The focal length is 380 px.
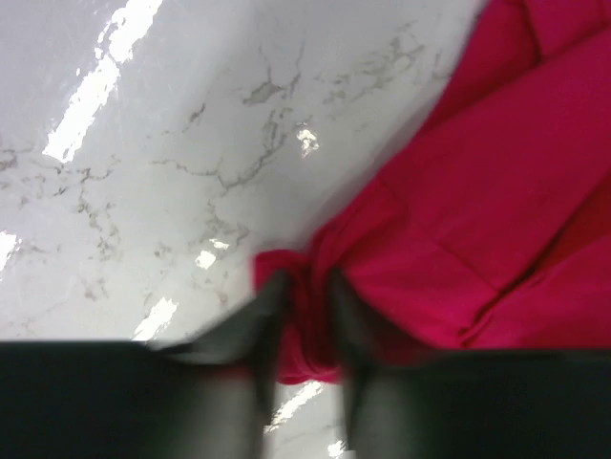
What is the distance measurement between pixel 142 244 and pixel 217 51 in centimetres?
7.3

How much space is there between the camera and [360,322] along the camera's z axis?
0.295 ft

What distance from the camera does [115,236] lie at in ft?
0.441

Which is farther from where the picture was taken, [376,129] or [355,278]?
[355,278]

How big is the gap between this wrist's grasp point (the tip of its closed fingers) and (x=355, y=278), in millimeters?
21

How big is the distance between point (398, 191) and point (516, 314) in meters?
0.096

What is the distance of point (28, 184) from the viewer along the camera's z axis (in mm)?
118

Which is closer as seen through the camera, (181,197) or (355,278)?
(181,197)

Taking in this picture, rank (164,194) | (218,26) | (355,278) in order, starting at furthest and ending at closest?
(355,278), (164,194), (218,26)

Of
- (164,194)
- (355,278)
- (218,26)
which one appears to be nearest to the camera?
(218,26)

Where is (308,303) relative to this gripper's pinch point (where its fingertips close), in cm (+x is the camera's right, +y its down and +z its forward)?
(0.1, 1.1, 0.4)

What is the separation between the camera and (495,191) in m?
0.146

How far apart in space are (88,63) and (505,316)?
0.197 metres

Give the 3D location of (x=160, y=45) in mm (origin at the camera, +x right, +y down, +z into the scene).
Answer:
(-43, -53, 106)

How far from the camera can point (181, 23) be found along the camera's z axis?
0.341ft

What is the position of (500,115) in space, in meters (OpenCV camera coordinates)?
(0.067, -0.041, 0.131)

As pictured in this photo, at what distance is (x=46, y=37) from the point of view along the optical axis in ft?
0.327

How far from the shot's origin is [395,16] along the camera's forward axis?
114 millimetres

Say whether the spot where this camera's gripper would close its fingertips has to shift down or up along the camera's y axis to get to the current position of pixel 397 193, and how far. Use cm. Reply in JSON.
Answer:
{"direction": "up", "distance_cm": 3.3}

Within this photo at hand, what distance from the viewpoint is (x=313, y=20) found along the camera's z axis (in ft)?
0.362

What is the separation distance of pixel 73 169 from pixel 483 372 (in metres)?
0.130

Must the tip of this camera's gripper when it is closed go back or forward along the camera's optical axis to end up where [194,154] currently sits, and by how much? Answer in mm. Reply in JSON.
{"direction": "back", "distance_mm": 25}

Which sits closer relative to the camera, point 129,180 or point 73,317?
point 129,180

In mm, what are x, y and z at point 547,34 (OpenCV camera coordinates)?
(77, -64, 121)

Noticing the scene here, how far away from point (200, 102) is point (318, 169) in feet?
0.150

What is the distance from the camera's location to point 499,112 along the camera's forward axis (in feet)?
0.429
